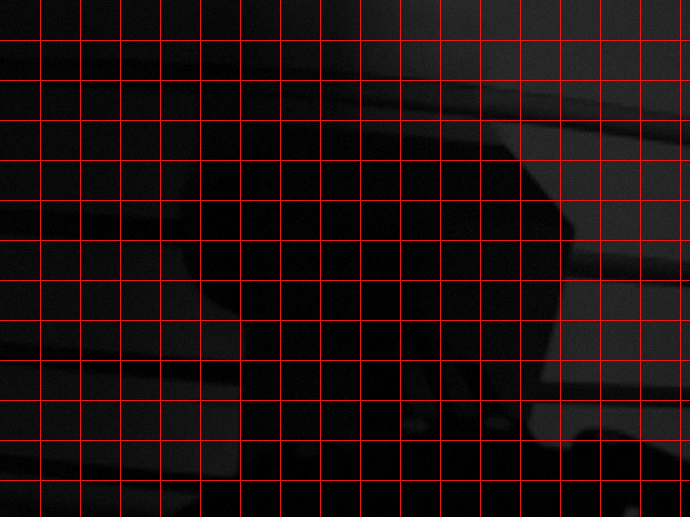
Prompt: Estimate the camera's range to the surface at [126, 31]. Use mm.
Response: I'd estimate 230mm.

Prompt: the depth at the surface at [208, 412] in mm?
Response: Looks like 285mm.

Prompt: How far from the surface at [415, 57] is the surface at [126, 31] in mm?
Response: It's about 85mm.

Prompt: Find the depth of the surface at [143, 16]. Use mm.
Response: Estimated at 229mm.

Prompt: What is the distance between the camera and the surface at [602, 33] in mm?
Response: That's 238mm.

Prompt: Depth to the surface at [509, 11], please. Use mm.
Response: The camera is 234mm from the surface at [509, 11].

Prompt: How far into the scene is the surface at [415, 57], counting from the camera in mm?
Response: The depth is 238mm.

